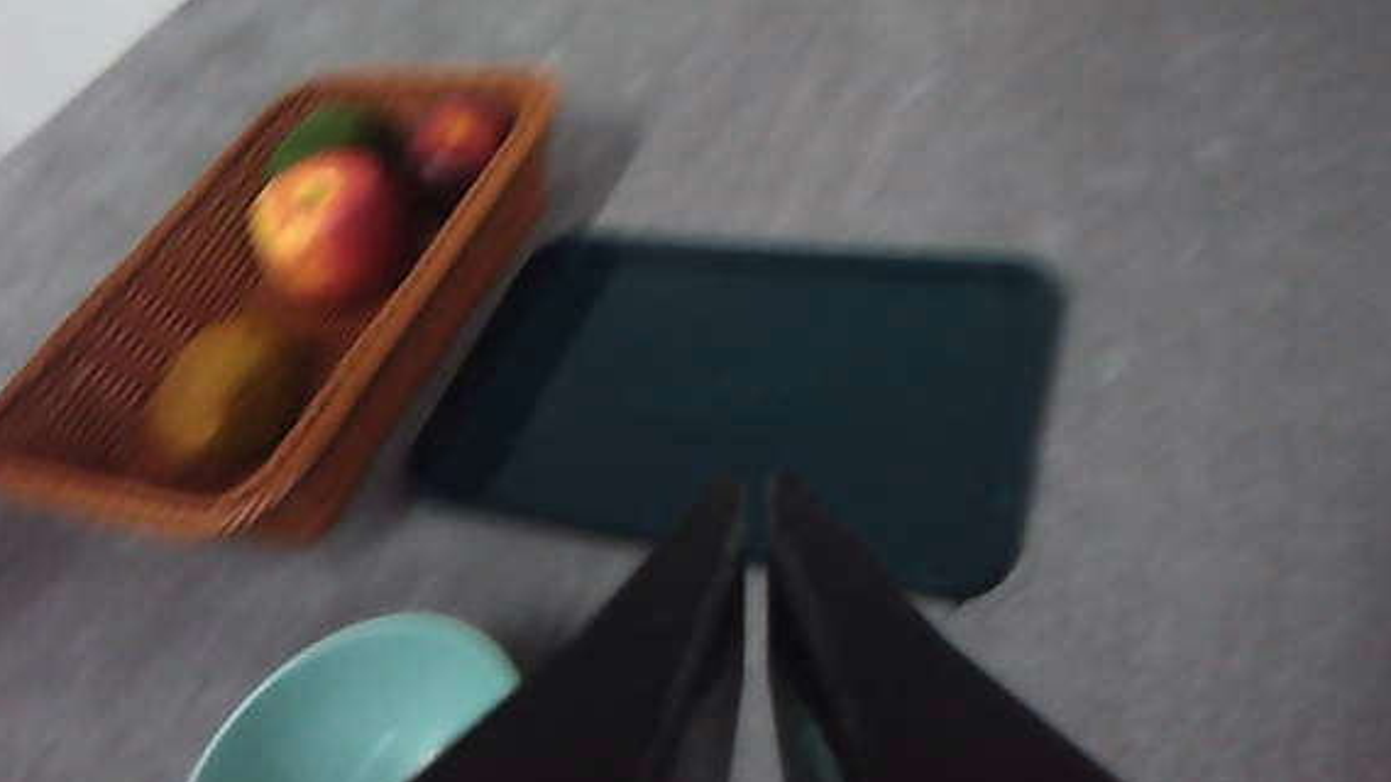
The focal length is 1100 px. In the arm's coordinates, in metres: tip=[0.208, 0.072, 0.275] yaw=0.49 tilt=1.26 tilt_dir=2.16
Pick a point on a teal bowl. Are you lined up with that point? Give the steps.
Teal bowl: at (365, 707)
Spot straight below the gripper: below the picture
Offset right in the picture ≈ -0.208 m
Offset up in the picture ≈ 0.116 m
Picture right, in the arm's axes = (cos(yaw), sin(yaw)) = (cos(0.49), sin(0.49)) = (0.882, 0.471)
Picture up, in the arm's axes = (-sin(yaw), cos(yaw)) = (-0.471, 0.882)
Move = offset right · picture right + offset up · picture up = -0.208 · (0.882, 0.471) + 0.116 · (-0.471, 0.882) = (-0.238, 0.004) m
Goal = tip + move = (0.208, 0.072) + (-0.238, 0.004) = (-0.030, 0.076) m
Distance to move = √((-0.238)² + 0.004²) = 0.238 m
Lined up (within 0.02 m)? 0.238 ≥ 0.02, so no
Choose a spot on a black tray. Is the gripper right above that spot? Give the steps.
Black tray: at (641, 370)
Spot straight below the gripper: below the picture
Offset right in the picture ≈ -0.124 m
Offset up in the picture ≈ 0.268 m
Picture right, in the arm's axes = (cos(yaw), sin(yaw)) = (cos(0.49), sin(0.49)) = (0.882, 0.471)
Picture up, in the arm's axes = (-sin(yaw), cos(yaw)) = (-0.471, 0.882)
Move = offset right · picture right + offset up · picture up = -0.124 · (0.882, 0.471) + 0.268 · (-0.471, 0.882) = (-0.236, 0.178) m
Goal = tip + move = (0.208, 0.072) + (-0.236, 0.178) = (-0.028, 0.250) m
Distance to move = √((-0.236)² + 0.178²) = 0.296 m
Lined up (within 0.02 m)? 0.296 ≥ 0.02, so no
